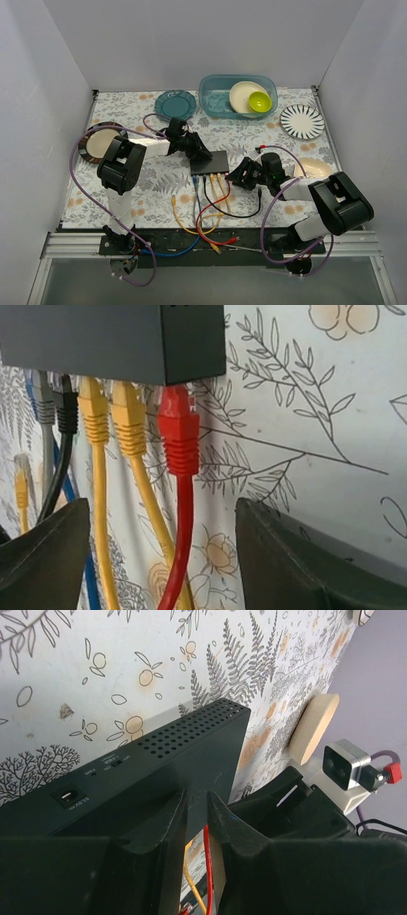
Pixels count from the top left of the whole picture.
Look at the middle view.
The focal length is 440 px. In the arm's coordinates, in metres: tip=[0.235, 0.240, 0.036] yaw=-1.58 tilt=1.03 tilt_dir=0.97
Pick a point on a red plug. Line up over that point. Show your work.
Red plug: at (178, 432)
Going straight down, the gripper lands at: (184, 501)
Offset right in the picture ≈ 0.000 m
Offset up in the picture ≈ 0.026 m
Picture right, in the arm's axes = (cos(yaw), sin(yaw)) = (cos(-1.58), sin(-1.58)) = (-0.009, -1.000)
Picture up, in the arm's axes = (-sin(yaw), cos(yaw)) = (1.000, -0.009)
Move = offset right × picture right + offset up × picture up = 0.000 × (-0.009, -1.000) + 0.026 × (1.000, -0.009) = (0.026, 0.000) m
New position = tip + move = (0.235, 0.240) + (0.026, 0.000) = (0.261, 0.240) m
Length of the move = √(0.026² + 0.000²) = 0.026 m
Lined up already (within 0.02 m)? 0.026 ≥ 0.02, so no
